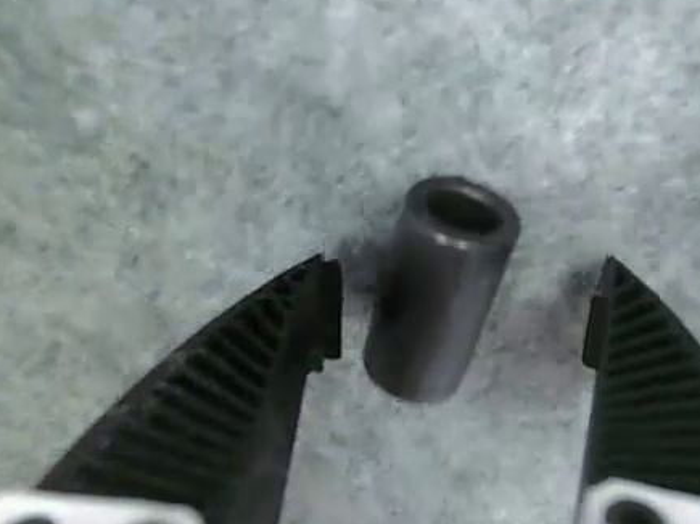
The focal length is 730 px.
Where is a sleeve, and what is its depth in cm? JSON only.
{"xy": [438, 288], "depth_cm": 10.2}
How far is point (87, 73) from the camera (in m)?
0.104
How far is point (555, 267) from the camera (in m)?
0.120
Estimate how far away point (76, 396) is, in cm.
13.9
